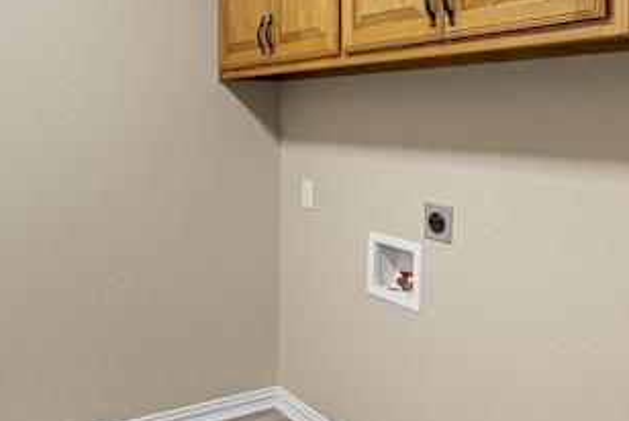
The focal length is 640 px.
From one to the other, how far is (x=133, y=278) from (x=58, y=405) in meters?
0.52

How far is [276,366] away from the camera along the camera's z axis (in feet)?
9.68

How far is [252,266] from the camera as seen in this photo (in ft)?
9.19

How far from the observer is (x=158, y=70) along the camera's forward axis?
245 cm

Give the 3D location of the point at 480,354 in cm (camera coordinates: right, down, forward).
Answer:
(47, 40, 197)

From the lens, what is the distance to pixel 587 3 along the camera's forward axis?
124 cm

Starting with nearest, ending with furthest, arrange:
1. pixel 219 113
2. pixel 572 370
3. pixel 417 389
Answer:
pixel 572 370, pixel 417 389, pixel 219 113

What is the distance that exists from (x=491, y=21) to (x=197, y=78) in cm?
143

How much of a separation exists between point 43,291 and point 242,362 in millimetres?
915

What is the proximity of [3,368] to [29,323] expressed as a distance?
173 mm

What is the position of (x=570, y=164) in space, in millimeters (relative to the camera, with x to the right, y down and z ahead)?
(633, -124, 1666)

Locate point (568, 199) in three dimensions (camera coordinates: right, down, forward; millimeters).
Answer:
(628, -38, 1680)

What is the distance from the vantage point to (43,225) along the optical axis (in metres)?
2.30

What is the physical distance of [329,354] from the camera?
262 centimetres

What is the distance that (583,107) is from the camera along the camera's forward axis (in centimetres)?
163

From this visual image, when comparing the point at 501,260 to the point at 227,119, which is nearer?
the point at 501,260

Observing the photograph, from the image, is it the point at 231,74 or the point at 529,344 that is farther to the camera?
the point at 231,74

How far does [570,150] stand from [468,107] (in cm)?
35

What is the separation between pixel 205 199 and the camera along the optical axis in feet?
8.63

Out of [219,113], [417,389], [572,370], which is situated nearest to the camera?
[572,370]

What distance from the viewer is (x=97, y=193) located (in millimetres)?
2389

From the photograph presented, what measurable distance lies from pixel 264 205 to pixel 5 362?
3.81 ft

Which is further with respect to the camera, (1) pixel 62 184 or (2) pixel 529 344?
(1) pixel 62 184
